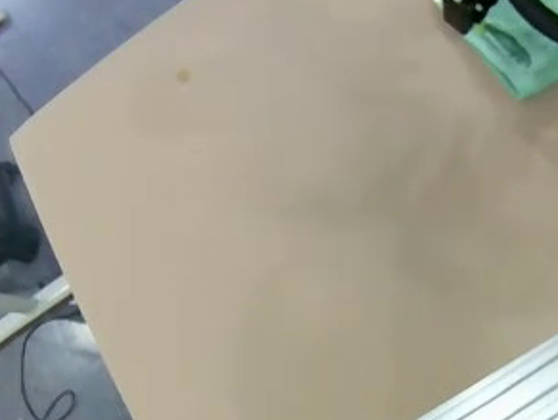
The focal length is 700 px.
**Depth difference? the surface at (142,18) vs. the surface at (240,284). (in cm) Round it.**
124 centimetres

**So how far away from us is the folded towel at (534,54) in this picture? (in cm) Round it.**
72 centimetres

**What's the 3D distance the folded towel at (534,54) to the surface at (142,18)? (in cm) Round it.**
152 centimetres

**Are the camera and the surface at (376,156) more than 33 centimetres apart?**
yes

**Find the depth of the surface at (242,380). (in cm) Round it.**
75 centimetres

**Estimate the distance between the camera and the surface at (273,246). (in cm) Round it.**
78 centimetres

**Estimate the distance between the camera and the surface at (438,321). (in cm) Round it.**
70 centimetres

